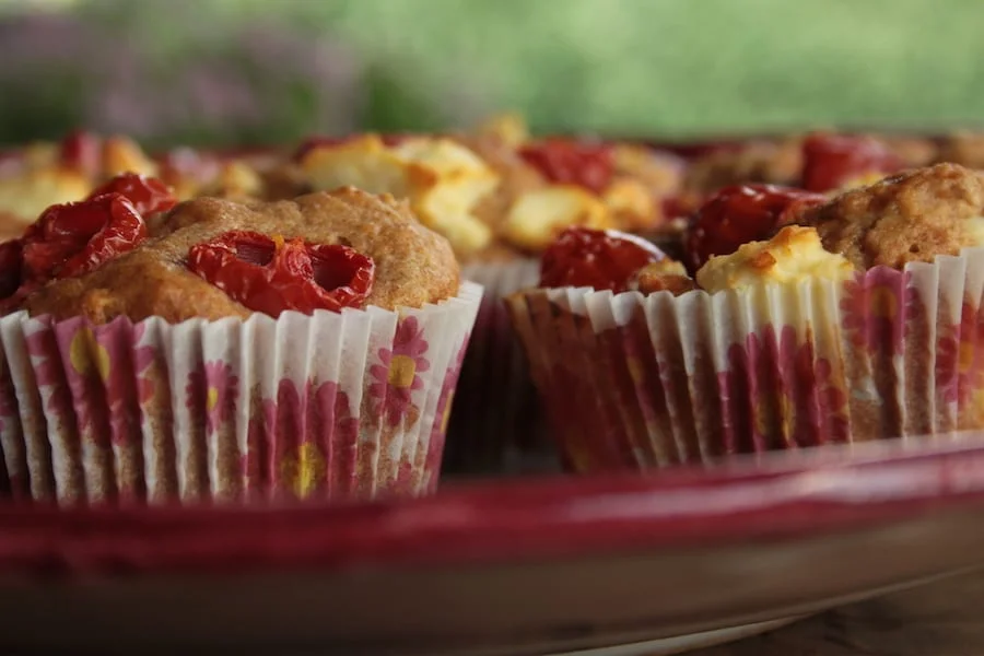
From the camera's point of view, how much farther is the muffin @ [500, 241] than the sun-dried tomato piece @ [284, 272]?
8.2 cm

If I'm looking through this camera, how far away is the cupcake paper liner @ [498, 386]?
29.5 cm

In this picture, how far from the camera is the spot at [915, 226]?
22.2 cm

Give the depth of the spot at [127, 280] relative to the camera.
21.6 cm

Estimate the distance from the camera to the spot at [183, 265].
22.0 cm

So is the spot at [330, 290] further from the camera than 16 cm, would you say? Reply YES or NO.
YES

Can you measure the muffin @ [500, 241] to the cupcake paper liner @ [498, 386]?
2.6 cm

